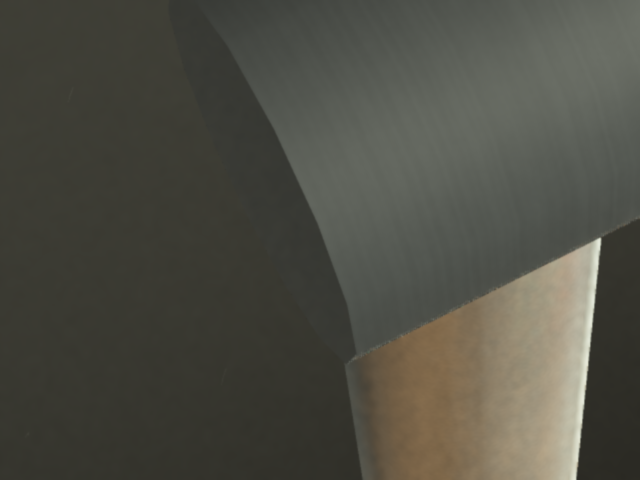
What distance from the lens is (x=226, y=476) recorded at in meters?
1.689

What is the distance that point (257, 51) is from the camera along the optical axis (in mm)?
252

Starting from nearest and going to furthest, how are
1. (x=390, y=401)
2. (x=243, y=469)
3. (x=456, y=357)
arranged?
(x=456, y=357), (x=390, y=401), (x=243, y=469)

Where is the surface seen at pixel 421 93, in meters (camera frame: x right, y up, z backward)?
(0.014, 0.020, -0.252)

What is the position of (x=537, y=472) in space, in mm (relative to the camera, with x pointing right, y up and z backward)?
(43, -46, -367)

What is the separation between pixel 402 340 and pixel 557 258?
38 millimetres

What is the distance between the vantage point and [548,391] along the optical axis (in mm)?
337

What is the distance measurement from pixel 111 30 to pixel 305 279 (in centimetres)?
160.5

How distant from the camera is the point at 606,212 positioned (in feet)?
0.889

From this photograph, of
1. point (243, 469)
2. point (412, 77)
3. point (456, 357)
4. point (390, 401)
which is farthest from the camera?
point (243, 469)

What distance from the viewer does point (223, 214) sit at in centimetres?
178.4

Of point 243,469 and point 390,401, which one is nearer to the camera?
point 390,401

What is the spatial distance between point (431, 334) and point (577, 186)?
53 millimetres

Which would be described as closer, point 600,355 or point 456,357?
point 456,357

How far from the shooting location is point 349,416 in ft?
5.604

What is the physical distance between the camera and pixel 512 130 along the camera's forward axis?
25.4cm

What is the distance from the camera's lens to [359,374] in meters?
0.344

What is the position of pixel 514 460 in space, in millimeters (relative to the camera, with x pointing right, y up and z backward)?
(37, -42, -356)

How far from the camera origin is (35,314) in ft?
5.736

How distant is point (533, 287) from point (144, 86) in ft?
5.119

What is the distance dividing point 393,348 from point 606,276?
146.1 centimetres

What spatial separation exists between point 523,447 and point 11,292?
1442 millimetres
